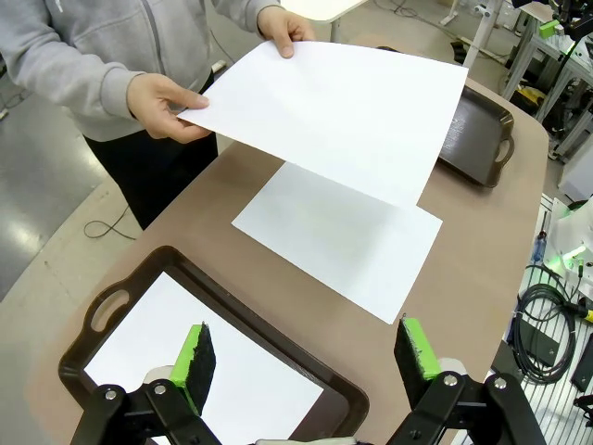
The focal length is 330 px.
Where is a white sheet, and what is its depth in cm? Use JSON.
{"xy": [365, 246], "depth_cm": 53.7}
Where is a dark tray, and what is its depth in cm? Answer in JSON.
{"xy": [340, 408], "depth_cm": 42.5}
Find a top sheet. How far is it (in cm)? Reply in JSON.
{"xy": [357, 115], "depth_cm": 32.8}
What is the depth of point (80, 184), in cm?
166.6
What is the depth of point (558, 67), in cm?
172.6
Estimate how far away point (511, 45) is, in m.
2.58
